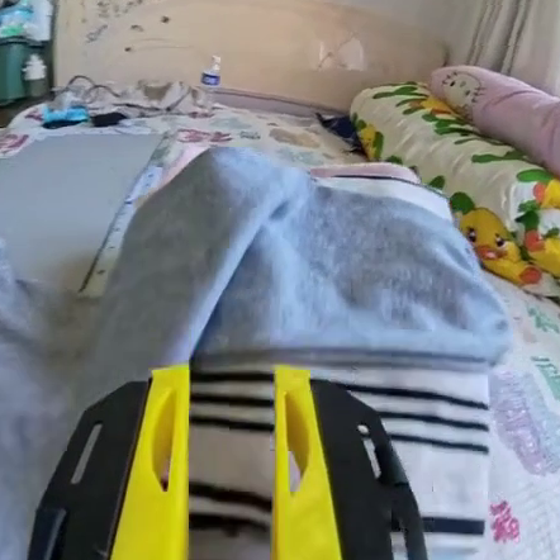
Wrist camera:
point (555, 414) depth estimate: 0.635 metres.
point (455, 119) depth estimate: 1.378 metres.
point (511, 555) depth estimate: 0.366 metres.
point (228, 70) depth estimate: 2.176 metres.
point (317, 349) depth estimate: 0.307 metres.
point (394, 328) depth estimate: 0.334 metres.
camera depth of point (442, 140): 1.247 metres.
